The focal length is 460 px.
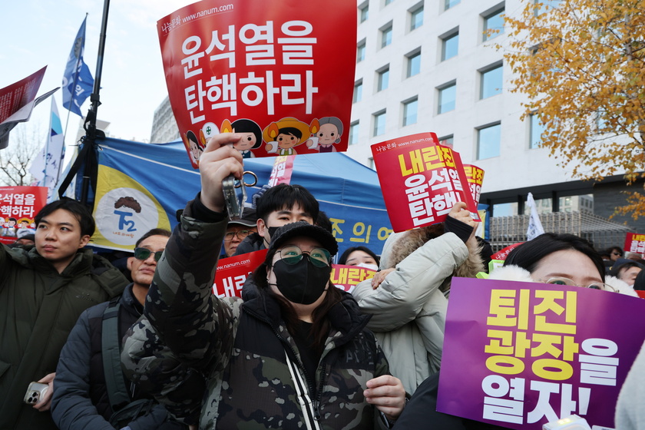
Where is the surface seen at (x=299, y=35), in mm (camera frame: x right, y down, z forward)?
(-97, -741, 1895)

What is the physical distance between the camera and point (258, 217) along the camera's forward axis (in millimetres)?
2895

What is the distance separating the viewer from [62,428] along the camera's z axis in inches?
82.0

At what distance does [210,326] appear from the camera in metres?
1.44

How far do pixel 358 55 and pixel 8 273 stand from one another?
2593 centimetres

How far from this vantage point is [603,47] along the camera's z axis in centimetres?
793

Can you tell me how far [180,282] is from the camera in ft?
4.31

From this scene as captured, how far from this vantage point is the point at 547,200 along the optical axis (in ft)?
56.4

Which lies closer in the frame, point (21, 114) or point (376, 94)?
point (21, 114)

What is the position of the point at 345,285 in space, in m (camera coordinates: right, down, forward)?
(0.16, 0.49, 3.21)

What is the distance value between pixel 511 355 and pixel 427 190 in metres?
1.39

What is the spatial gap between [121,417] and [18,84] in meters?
1.77

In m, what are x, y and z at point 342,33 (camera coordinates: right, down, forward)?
(0.08, -0.77, 1.94)

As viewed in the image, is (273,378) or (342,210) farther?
(342,210)

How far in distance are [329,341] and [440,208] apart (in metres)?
1.07

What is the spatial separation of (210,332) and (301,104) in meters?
0.95

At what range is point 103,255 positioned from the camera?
13.9ft

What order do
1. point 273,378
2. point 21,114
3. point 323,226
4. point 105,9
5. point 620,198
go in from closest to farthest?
point 273,378 < point 21,114 < point 323,226 < point 105,9 < point 620,198

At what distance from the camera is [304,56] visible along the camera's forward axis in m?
1.88

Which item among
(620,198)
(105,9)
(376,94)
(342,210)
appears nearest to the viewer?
(105,9)

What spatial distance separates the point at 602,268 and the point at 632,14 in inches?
320

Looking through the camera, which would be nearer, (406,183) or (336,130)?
(336,130)

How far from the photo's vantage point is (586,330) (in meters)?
1.17
